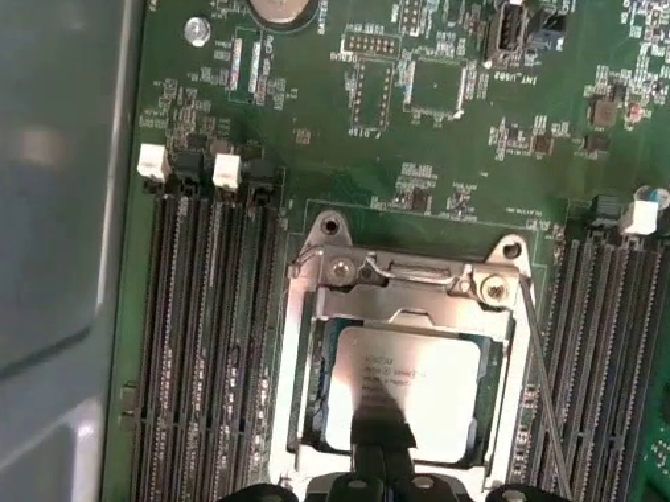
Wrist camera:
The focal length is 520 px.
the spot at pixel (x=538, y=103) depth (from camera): 157mm.
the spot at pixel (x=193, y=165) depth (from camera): 144mm.
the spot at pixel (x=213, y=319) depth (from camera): 165mm.
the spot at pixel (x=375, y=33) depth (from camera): 156mm.
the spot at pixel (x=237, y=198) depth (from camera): 158mm.
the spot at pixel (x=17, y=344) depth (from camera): 123mm.
